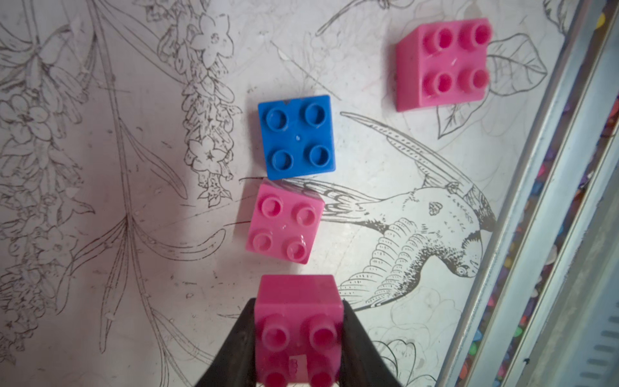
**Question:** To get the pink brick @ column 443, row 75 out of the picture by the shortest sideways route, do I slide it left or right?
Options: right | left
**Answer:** right

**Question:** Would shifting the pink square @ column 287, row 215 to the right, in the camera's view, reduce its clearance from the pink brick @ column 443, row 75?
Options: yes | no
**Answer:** yes

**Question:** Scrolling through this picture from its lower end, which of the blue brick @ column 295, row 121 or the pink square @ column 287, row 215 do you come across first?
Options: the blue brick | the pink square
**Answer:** the pink square

